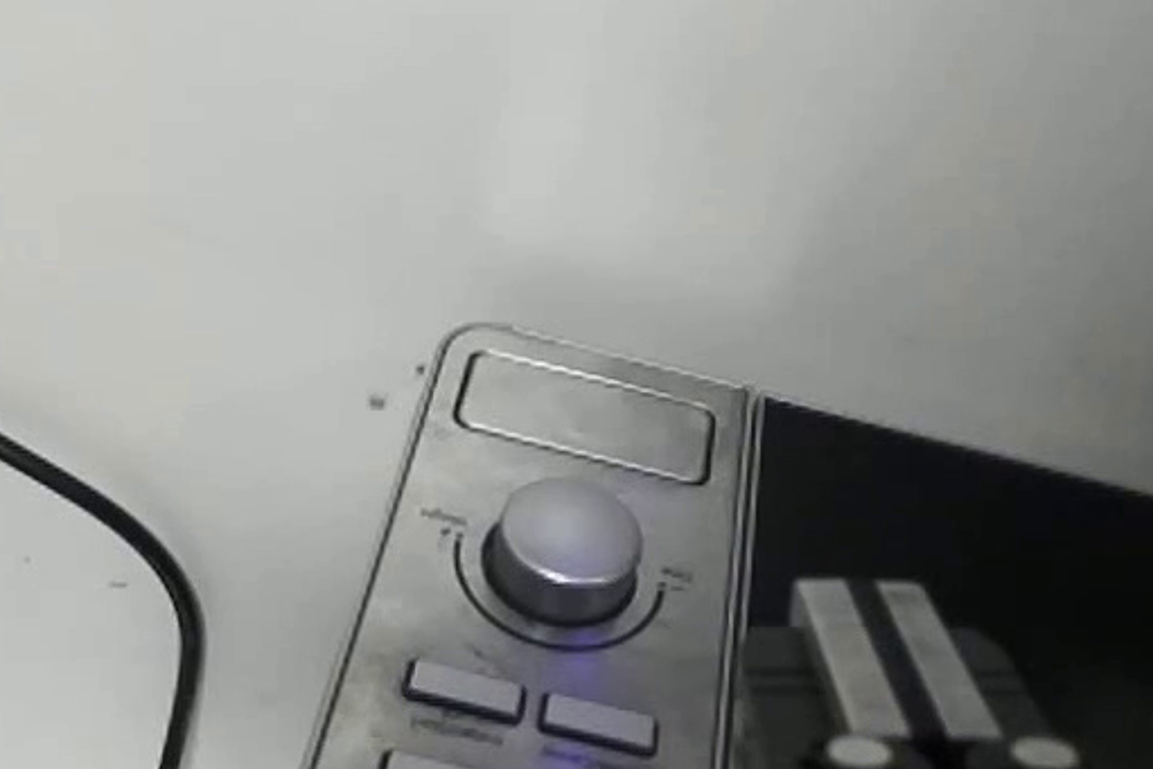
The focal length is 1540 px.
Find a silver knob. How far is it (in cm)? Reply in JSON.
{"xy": [562, 546], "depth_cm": 31.6}
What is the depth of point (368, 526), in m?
0.45
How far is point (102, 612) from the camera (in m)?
0.50
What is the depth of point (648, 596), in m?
0.33
